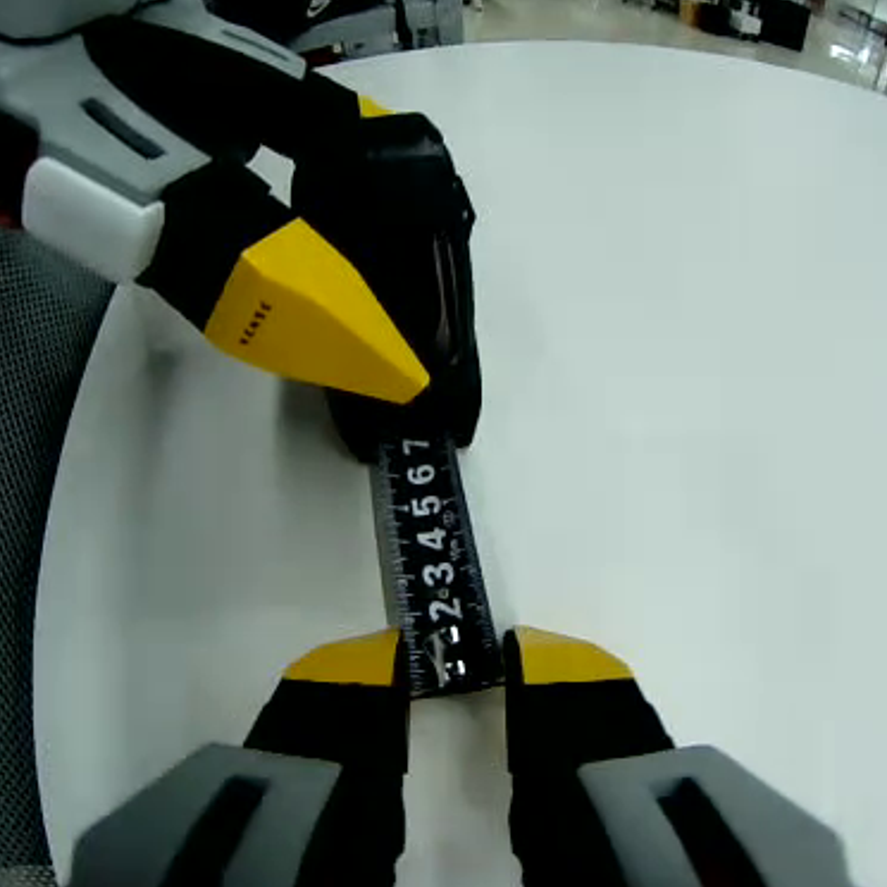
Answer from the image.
Measure the width of the tape measure at [435, 585] from the image.

2.3 cm

So how far away from us is the tape measure at [435, 585] in this picture?

11.5 cm

